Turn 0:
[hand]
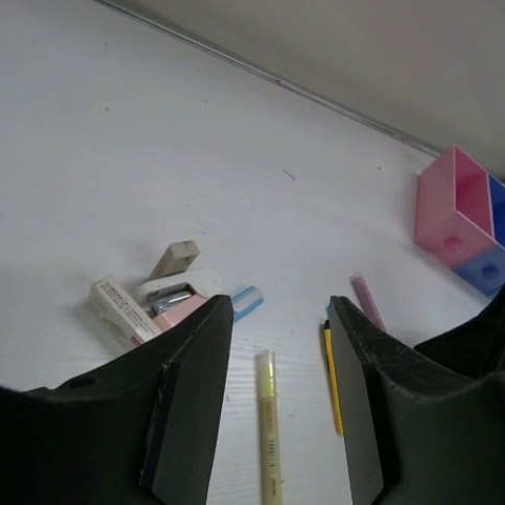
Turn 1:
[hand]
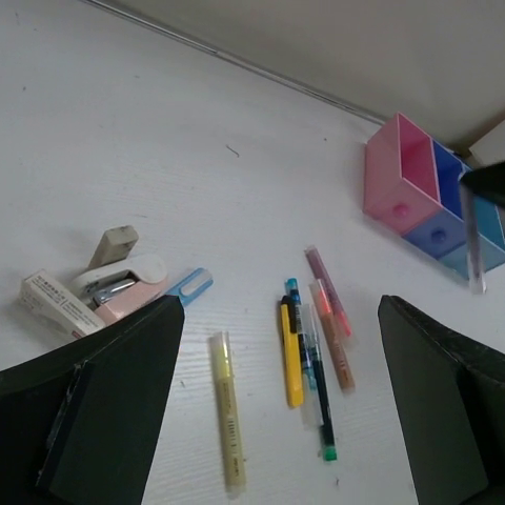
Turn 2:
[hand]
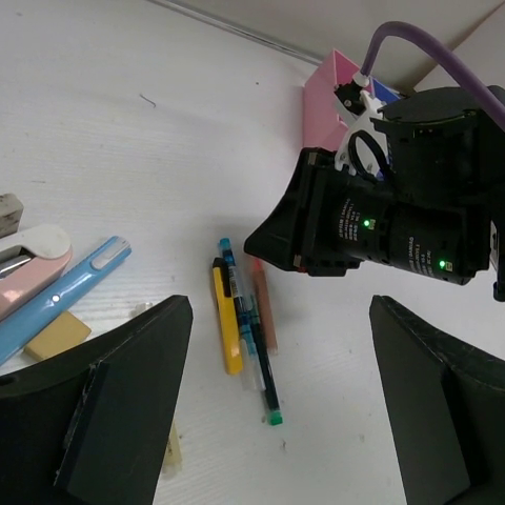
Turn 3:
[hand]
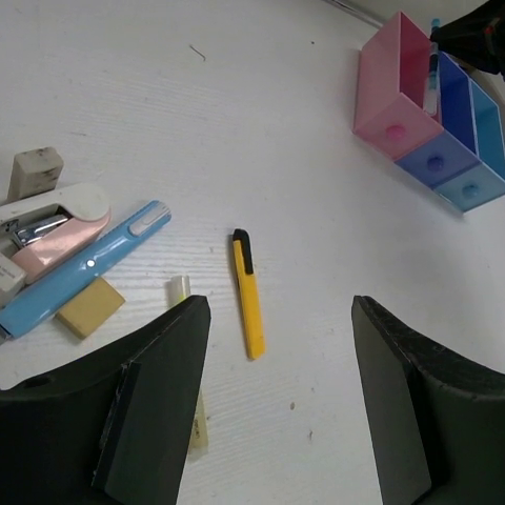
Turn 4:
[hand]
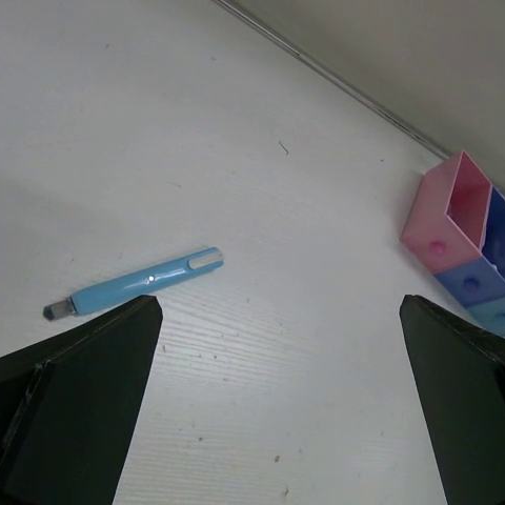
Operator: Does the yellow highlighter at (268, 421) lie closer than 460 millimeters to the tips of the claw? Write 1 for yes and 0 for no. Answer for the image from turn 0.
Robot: 1
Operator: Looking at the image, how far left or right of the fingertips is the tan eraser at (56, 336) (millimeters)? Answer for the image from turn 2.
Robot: 146 to the left
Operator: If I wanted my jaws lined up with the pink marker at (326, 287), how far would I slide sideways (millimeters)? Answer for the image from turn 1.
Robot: 40 to the right
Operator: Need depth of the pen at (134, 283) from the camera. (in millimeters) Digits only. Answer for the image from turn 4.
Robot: 310
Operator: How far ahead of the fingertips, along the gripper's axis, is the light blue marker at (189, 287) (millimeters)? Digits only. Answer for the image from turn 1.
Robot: 112
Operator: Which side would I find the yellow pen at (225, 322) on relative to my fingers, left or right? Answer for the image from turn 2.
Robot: left
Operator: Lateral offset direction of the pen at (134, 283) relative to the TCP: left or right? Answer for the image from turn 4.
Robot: left
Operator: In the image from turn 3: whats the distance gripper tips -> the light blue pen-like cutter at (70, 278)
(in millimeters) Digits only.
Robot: 160
